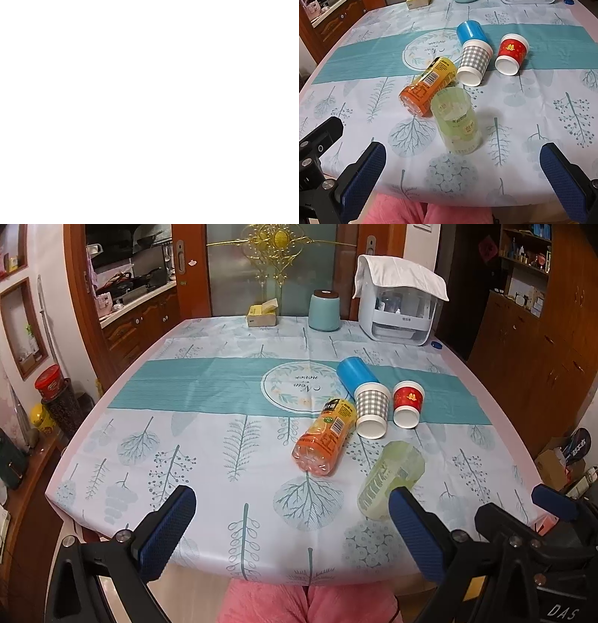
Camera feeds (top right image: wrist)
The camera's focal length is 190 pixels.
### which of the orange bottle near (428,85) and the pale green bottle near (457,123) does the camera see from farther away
orange bottle

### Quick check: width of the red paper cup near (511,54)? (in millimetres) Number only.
68

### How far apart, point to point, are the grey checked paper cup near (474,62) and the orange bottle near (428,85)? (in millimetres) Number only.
114

